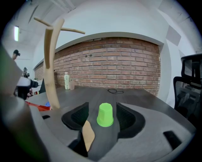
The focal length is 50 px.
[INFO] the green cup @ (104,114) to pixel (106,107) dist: 29 millimetres.
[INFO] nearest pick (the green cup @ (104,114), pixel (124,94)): The green cup @ (104,114).
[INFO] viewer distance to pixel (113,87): 598 millimetres.
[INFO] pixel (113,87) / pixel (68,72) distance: 781 millimetres.
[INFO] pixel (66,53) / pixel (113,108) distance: 1066 millimetres.
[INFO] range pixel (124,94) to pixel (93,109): 320 millimetres.
